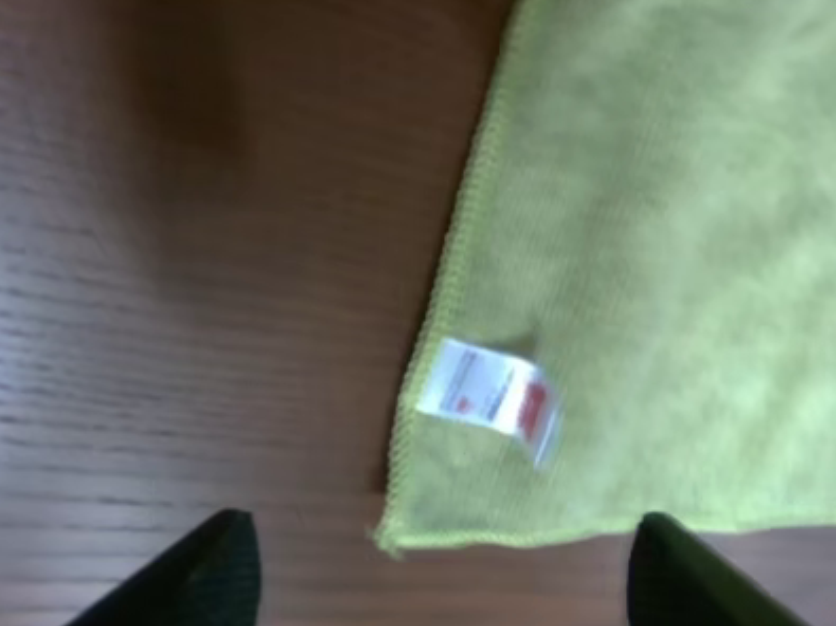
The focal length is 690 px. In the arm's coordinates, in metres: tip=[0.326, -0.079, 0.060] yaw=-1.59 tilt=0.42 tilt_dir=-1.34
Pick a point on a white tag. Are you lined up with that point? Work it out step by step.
White tag: at (485, 388)
Going straight down, the gripper lands at: (305, 343)
Offset right in the image ≈ 0.046 m
Offset up in the image ≈ -0.020 m
Image right, in the arm's axes = (cos(yaw), sin(yaw)) = (cos(-1.59), sin(-1.59)) = (-0.019, -1.000)
Image up, in the arm's axes = (-sin(yaw), cos(yaw)) = (1.000, -0.019)
Move = offset right × image right + offset up × image up = 0.046 × (-0.019, -1.000) + (-0.020) × (1.000, -0.019) = (-0.021, -0.046) m
New position = tip + move = (0.326, -0.079) + (-0.021, -0.046) = (0.305, -0.125) m
Distance to move = √((-0.021)² + (-0.046)²) = 0.051 m
Lined up (within 0.02 m)? 0.051 ≥ 0.02, so no
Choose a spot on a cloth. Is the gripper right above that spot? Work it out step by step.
Cloth: at (777, 237)
Going straight down, the gripper lands at: (305, 343)
Offset right in the image ≈ 0.144 m
Offset up in the image ≈ 0.012 m
Image right, in the arm's axes = (cos(yaw), sin(yaw)) = (cos(-1.59), sin(-1.59)) = (-0.019, -1.000)
Image up, in the arm's axes = (-sin(yaw), cos(yaw)) = (1.000, -0.019)
Move = offset right × image right + offset up × image up = 0.144 × (-0.019, -1.000) + 0.012 × (1.000, -0.019) = (0.009, -0.144) m
New position = tip + move = (0.326, -0.079) + (0.009, -0.144) = (0.335, -0.223) m
Distance to move = √(0.009² + (-0.144)²) = 0.144 m
Lined up (within 0.02 m)? 0.144 ≥ 0.02, so no
